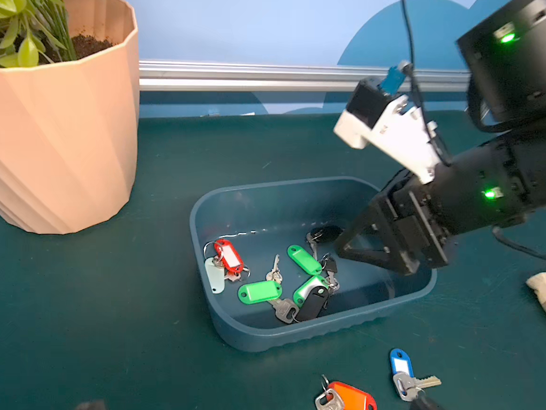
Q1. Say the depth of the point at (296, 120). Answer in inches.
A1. approx. 21.8 inches

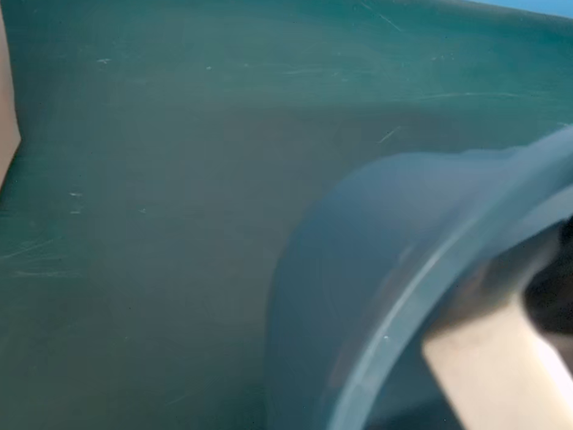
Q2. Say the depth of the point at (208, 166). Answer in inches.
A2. approx. 8.5 inches

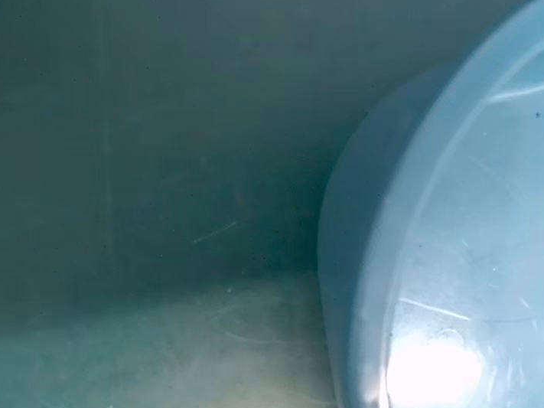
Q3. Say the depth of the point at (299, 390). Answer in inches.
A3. approx. 5.8 inches

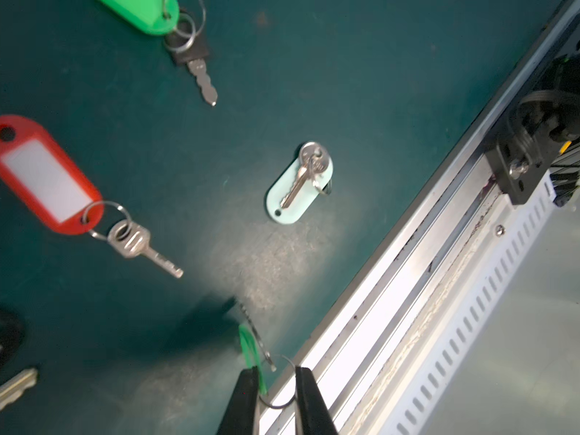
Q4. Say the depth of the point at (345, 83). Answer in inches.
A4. approx. 6.1 inches

